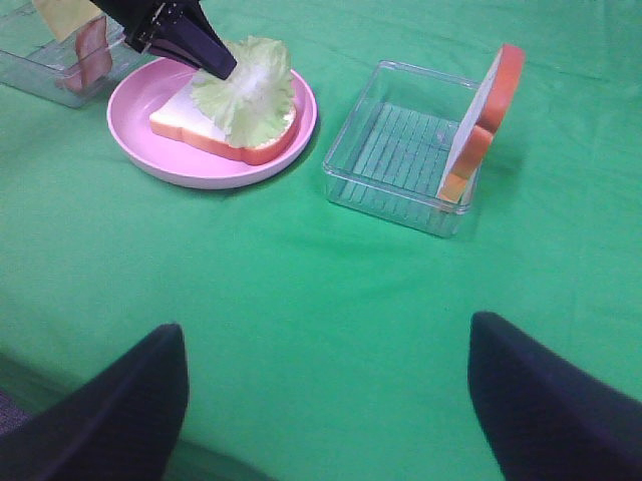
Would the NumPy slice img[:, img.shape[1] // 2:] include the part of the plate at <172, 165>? No.
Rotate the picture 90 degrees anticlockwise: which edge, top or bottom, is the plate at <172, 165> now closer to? Bottom.
